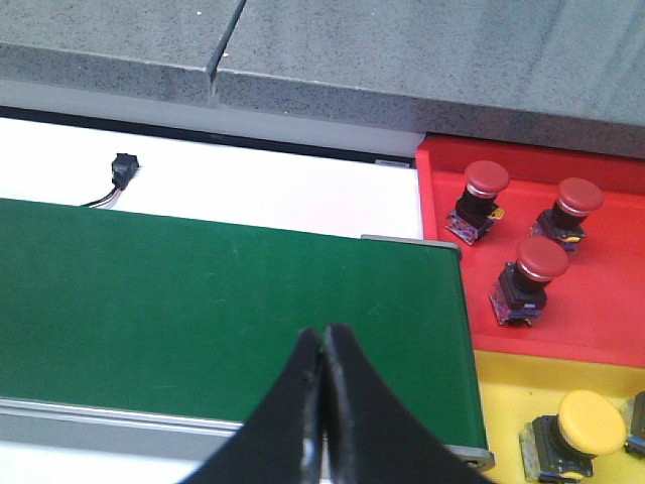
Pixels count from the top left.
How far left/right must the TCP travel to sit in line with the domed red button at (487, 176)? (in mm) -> 139 mm right
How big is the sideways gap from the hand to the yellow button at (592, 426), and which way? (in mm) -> 153 mm right
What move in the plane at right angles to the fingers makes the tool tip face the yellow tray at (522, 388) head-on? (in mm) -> 150 mm right, 176 mm down
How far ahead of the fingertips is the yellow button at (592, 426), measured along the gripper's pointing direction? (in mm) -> about 134 mm
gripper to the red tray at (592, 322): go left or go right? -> right
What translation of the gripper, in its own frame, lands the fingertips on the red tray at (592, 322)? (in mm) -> 227 mm right, 152 mm down, 277 mm forward
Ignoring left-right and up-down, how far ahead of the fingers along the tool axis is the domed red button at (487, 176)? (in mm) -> about 320 mm
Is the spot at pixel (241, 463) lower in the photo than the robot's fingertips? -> yes
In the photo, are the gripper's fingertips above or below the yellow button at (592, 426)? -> above
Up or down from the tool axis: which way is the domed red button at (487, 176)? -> down
